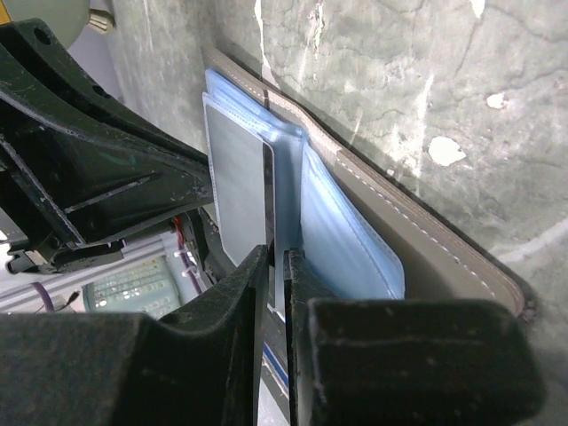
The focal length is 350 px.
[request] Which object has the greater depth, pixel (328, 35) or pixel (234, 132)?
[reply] It would be pixel (234, 132).
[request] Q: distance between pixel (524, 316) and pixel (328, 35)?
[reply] 8.4 cm or so.
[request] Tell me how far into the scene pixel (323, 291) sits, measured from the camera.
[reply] 9.4 cm, roughly.
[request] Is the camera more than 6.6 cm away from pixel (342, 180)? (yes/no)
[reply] Yes
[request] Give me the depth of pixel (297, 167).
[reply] Roughly 12.1 cm.
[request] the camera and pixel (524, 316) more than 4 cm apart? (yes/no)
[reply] Yes
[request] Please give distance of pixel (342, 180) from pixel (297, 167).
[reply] approx 2.2 cm
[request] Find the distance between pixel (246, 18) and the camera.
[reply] Close to 13.4 cm.
